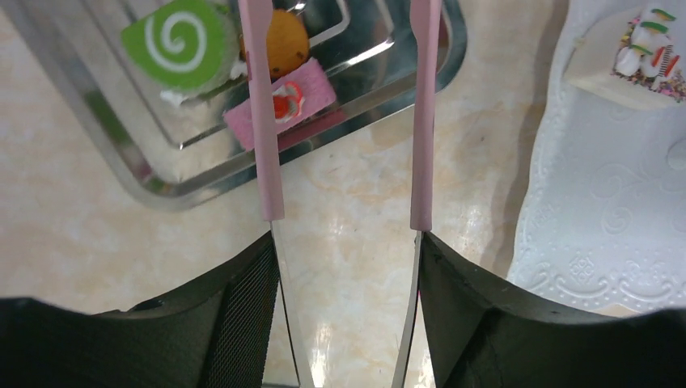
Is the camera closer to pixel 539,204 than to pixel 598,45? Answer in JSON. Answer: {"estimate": false}
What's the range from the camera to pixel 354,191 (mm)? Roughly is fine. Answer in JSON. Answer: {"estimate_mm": 264}
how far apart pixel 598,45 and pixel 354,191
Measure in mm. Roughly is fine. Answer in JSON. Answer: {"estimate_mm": 179}
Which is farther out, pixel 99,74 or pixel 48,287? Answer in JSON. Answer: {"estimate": "pixel 48,287"}
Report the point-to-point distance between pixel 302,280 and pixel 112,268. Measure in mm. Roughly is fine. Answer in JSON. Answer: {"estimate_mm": 155}
